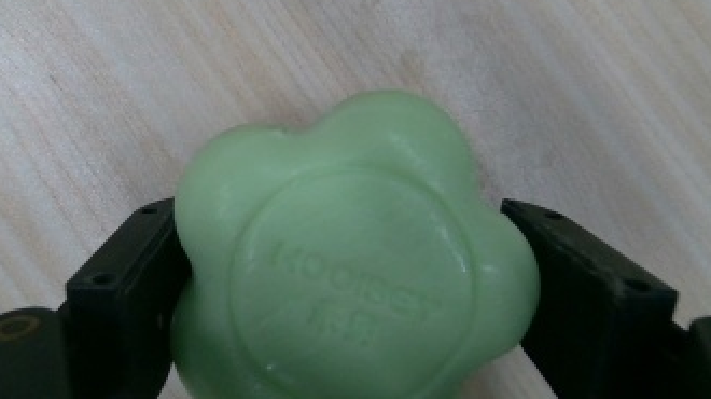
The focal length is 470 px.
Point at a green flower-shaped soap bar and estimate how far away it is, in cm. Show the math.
Position in the image: (363, 292)
Opposite edges: (194, 271), (535, 271)
Size in the image = 535 − 194 = 341 px
Real size ≈ 4.9 cm
Depth = focal length × real size / size in the image = 470 × 4.9 / 341 = 6.8 cm
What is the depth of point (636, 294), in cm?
6.3
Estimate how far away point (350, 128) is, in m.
0.066
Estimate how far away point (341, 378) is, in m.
0.063
